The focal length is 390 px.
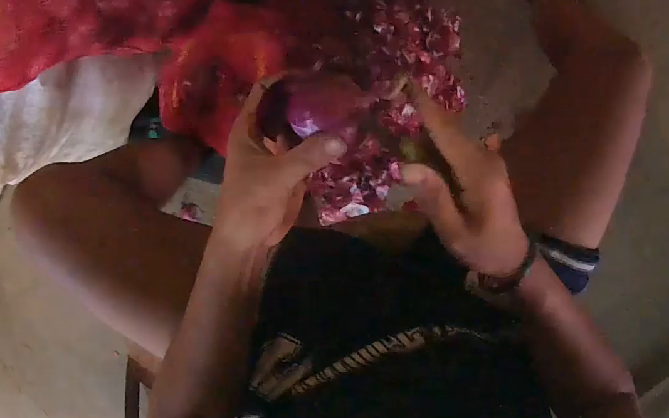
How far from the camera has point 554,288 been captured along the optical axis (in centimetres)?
29.0

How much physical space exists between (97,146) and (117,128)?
0.188ft

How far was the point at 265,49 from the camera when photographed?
19.40 inches

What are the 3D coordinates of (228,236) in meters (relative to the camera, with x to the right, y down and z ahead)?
(-0.081, 0.021, 0.290)

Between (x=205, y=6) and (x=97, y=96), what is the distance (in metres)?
0.26

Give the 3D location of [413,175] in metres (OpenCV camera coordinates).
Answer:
(0.051, -0.022, 0.249)

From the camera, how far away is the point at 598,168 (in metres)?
0.42

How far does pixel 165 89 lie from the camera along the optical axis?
58.5cm

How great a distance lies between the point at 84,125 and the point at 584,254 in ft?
2.63

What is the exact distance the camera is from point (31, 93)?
1.430ft

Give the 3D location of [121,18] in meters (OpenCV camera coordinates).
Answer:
(-0.285, -0.249, 0.411)

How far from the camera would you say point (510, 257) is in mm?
260

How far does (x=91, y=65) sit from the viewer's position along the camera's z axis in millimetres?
536

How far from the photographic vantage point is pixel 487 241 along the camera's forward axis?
25.4 centimetres

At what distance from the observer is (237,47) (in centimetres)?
46.4
